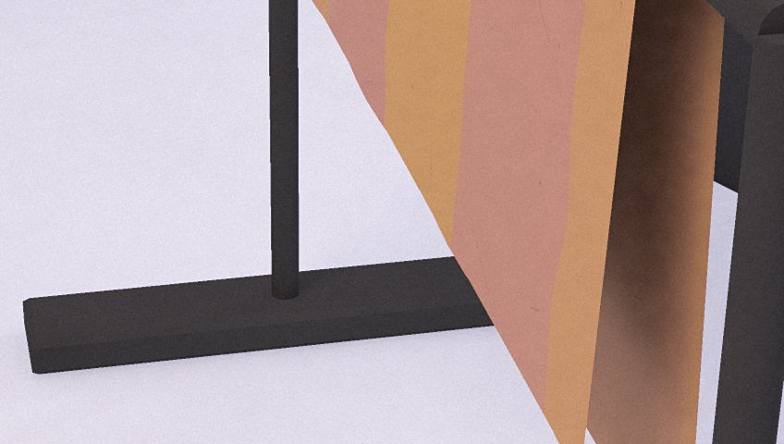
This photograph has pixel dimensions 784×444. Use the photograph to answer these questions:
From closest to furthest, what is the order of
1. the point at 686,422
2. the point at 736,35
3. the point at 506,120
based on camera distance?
the point at 686,422 → the point at 506,120 → the point at 736,35

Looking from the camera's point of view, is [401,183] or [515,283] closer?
[515,283]

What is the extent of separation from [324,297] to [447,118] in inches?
10.23

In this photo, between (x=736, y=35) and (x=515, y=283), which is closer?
(x=515, y=283)

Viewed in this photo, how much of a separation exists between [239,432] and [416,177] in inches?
7.87

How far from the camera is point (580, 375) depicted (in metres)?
0.323

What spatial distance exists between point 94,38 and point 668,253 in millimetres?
564

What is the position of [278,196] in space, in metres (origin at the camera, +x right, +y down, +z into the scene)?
(-0.034, -0.008, 0.628)

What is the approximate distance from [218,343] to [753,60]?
1.285 ft

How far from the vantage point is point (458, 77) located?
15.03 inches

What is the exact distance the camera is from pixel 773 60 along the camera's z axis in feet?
0.834

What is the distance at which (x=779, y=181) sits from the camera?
0.856 feet

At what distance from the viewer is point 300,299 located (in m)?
0.644

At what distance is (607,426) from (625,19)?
0.103 meters

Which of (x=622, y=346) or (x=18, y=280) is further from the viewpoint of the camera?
(x=18, y=280)

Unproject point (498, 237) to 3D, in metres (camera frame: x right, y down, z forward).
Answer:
(0.019, 0.003, 0.362)

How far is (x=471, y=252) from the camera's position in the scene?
380 mm

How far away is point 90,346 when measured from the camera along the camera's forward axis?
62.3cm

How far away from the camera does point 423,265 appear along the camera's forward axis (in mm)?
665

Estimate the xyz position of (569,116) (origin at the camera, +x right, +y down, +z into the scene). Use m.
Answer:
(0.027, -0.016, 0.320)

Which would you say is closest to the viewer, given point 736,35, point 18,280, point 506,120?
point 506,120

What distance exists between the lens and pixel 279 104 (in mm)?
614

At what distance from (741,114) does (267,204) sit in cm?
17.0
